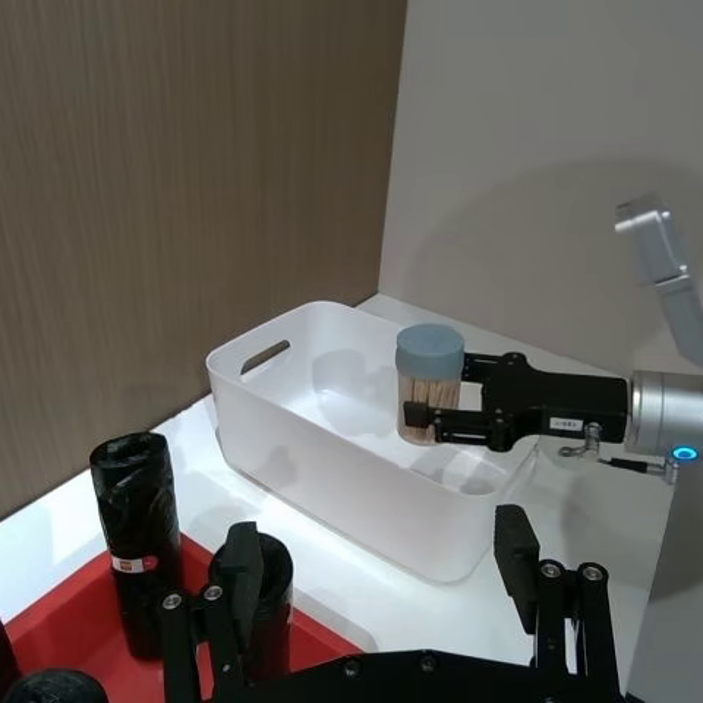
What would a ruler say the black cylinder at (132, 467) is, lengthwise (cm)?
12.7
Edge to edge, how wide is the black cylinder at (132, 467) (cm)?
4.3
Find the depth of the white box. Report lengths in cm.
69.8
